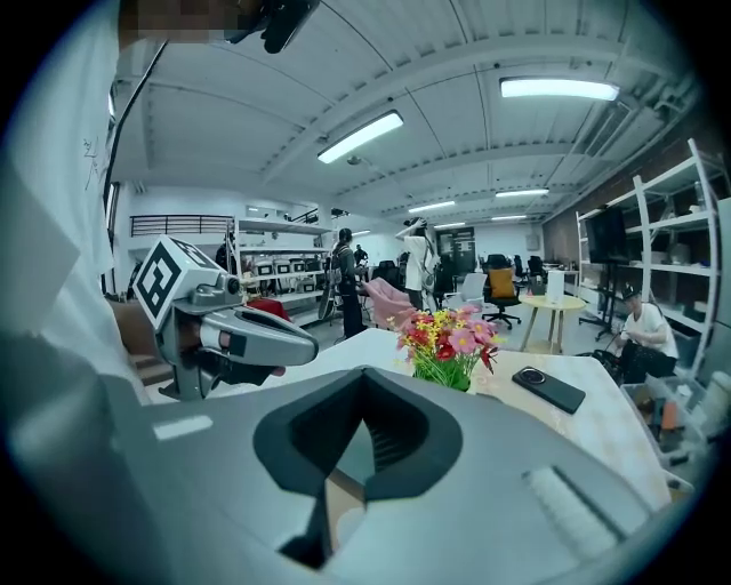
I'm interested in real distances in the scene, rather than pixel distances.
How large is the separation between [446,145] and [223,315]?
11.312 feet

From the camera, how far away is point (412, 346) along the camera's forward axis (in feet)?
0.821

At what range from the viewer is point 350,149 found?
1838mm

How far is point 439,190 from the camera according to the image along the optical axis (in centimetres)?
404.5

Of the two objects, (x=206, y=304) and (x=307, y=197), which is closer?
(x=206, y=304)

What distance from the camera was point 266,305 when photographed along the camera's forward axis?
161.2 cm

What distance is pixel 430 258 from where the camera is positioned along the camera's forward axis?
5.978 feet

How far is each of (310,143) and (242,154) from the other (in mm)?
1249

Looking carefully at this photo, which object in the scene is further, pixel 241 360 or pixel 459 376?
pixel 459 376

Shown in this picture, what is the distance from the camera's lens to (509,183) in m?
3.167

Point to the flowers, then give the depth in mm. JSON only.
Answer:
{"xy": [462, 341], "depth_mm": 196}

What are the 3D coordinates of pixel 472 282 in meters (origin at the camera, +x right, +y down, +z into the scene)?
(1.625, -0.051, 2.409)

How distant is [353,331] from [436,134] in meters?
3.105

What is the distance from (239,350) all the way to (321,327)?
3.176 meters

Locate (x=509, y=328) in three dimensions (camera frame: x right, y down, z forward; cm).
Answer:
(222.1, 65.6, 218.2)

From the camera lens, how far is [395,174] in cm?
318.3

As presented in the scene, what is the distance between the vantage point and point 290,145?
6.429 ft
